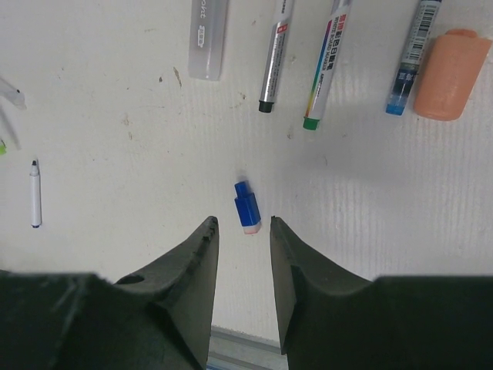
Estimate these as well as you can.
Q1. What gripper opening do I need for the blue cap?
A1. Approximately 1.5 centimeters.

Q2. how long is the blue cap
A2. Approximately 4.2 centimeters.

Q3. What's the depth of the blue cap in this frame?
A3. Approximately 22.5 centimeters.

